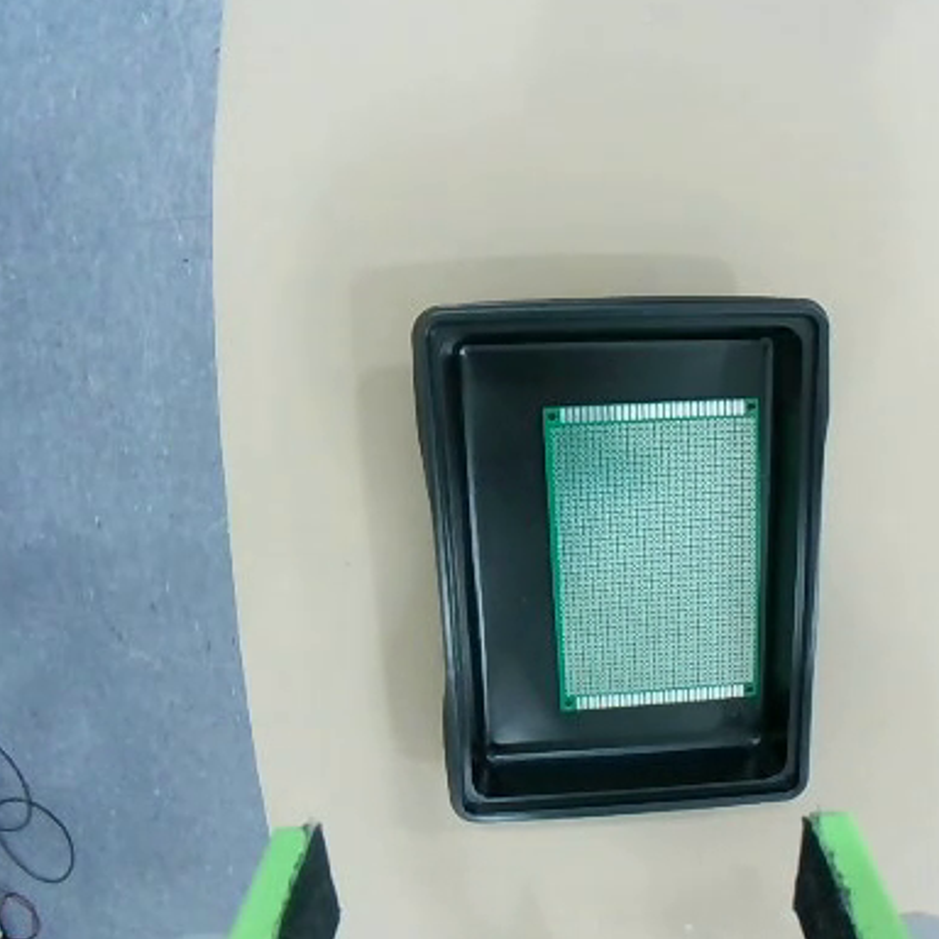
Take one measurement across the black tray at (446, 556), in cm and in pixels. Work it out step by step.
True size ≈ 13.1 cm
Opposite edges: (438, 564), (817, 548)
Apparent size = √((817 − 438)² + (564 − 548)²) = 379 px
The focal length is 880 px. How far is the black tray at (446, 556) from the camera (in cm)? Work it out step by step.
Distance from the camera = focal length × true size / apparent size = 880 × 13.1 / 379 = 30.4 cm
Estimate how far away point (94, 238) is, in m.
1.057
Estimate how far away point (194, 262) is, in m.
1.080
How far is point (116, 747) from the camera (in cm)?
127.7
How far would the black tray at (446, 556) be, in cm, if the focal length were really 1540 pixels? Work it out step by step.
Distance from the camera = focal length × true size / apparent size = 1540 × 13.1 / 379 = 53.2 cm
